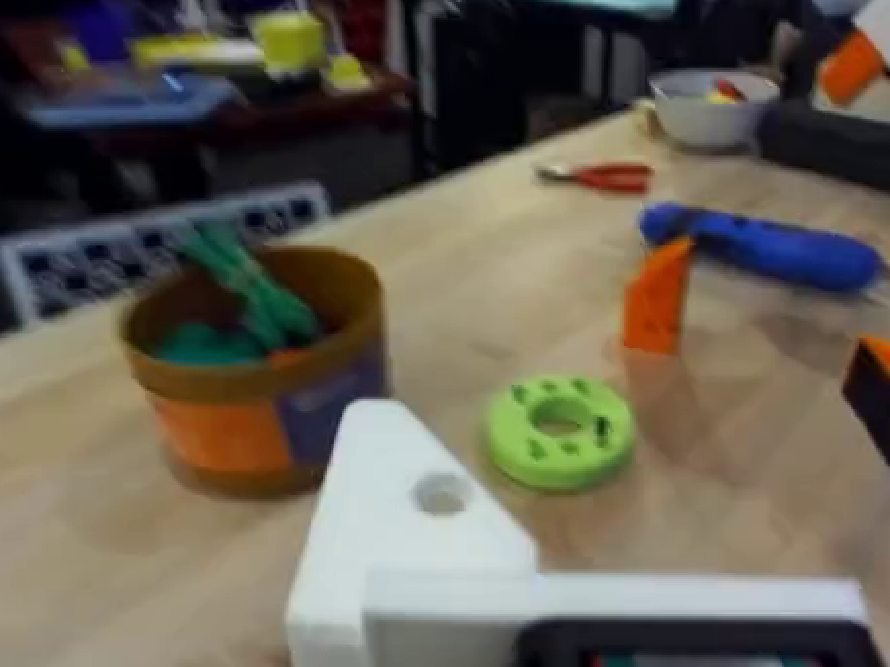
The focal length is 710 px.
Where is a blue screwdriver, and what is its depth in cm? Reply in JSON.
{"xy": [824, 259], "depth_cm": 56.9}
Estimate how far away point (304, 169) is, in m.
3.452
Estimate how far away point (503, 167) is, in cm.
84.9
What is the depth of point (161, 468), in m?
0.421
